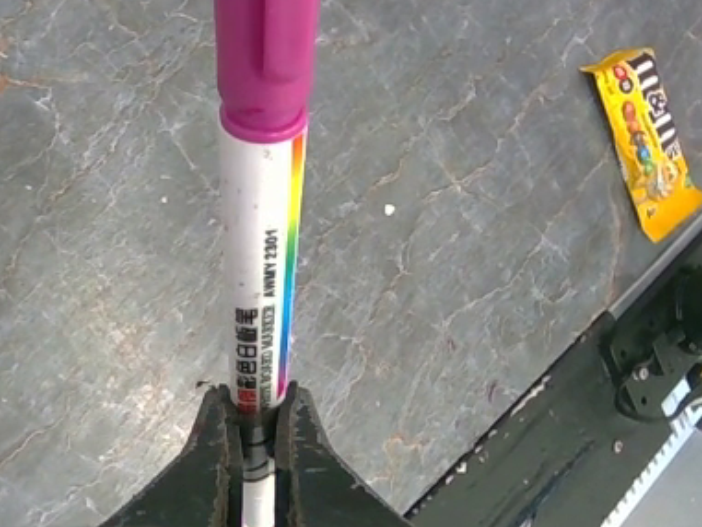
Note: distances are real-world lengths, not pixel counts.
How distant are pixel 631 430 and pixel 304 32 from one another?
0.514 meters

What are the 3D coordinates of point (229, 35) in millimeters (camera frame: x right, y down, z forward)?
(-13, -23, 75)

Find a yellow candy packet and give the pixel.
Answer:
[645, 142]

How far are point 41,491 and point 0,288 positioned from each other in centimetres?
8.9

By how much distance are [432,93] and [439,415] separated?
0.632 ft

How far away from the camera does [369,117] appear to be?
0.418m

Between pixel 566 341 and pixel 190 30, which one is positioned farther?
pixel 566 341

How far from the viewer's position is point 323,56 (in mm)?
403

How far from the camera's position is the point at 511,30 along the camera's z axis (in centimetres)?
49.6

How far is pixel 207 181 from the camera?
0.354 m

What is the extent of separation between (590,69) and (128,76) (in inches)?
13.38

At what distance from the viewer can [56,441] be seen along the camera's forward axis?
0.298m

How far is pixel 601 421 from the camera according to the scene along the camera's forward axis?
510 millimetres

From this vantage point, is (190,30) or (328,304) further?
(328,304)

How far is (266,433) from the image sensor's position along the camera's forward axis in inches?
5.11

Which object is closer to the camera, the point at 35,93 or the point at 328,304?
the point at 35,93

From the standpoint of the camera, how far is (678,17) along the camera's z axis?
0.616m

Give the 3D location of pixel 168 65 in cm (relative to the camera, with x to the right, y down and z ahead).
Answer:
(-8.9, -9.6, 34.8)
